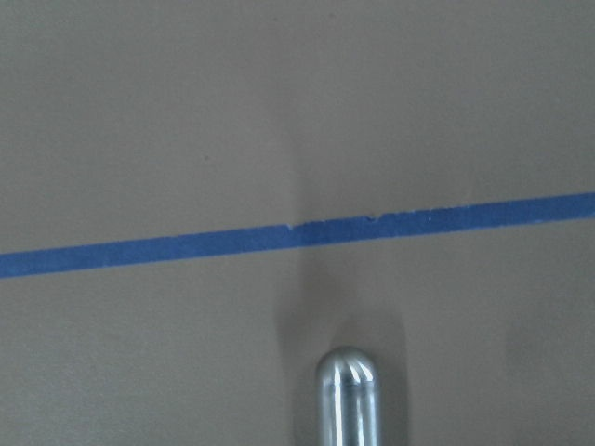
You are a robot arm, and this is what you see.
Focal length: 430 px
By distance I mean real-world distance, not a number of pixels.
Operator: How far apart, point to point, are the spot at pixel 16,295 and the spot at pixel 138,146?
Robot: Best guess: 81 millimeters.
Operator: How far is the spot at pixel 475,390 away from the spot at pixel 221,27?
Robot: approx 175 millimeters
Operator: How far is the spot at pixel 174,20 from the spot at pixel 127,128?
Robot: Around 45 millimeters.
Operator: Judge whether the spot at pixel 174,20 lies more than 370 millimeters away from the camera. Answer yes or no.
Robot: no
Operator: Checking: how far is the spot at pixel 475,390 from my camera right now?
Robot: Estimated at 175 millimeters.
